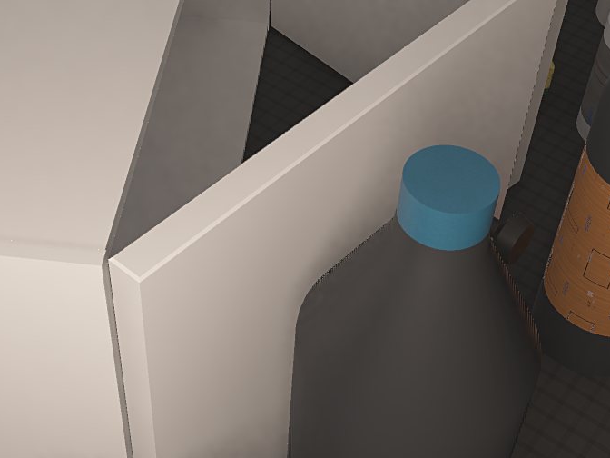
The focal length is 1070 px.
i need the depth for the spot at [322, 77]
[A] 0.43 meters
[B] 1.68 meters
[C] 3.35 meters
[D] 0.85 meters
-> [D]
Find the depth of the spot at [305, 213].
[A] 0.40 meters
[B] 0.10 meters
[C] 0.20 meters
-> [A]
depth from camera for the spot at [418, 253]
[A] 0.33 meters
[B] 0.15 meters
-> [A]
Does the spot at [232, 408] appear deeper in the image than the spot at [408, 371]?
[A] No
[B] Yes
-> [B]
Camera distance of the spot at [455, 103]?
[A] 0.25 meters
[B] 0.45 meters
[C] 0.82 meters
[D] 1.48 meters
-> [B]
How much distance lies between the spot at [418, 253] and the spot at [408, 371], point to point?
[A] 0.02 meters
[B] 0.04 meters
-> [B]
